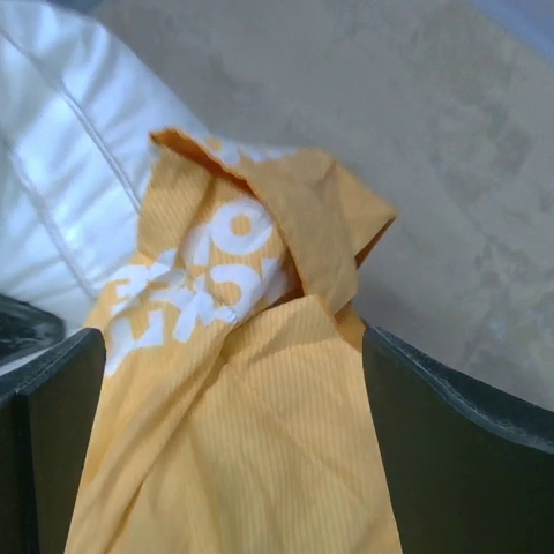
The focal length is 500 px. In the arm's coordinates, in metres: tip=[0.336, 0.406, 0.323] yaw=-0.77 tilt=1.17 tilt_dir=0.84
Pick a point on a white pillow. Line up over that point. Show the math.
White pillow: at (43, 100)
Going straight down, the gripper lands at: (243, 357)
Gap right in the picture ≈ -0.084 m
Gap up in the picture ≈ 0.108 m
Picture right, in the arm's axes = (cos(yaw), sin(yaw)) = (cos(-0.77), sin(-0.77)) = (0.718, -0.696)
Picture up, in the arm's axes = (-sin(yaw), cos(yaw)) = (0.696, 0.718)
Move = gap right × picture right + gap up × picture up = -0.084 × (0.718, -0.696) + 0.108 × (0.696, 0.718) = (0.015, 0.136) m
Target = tip + move = (0.336, 0.406) + (0.015, 0.136) = (0.351, 0.542) m
Length of the move = √(0.015² + 0.136²) = 0.137 m
Lined up before the move (within 0.02 m)? 0.137 ≥ 0.02, so no
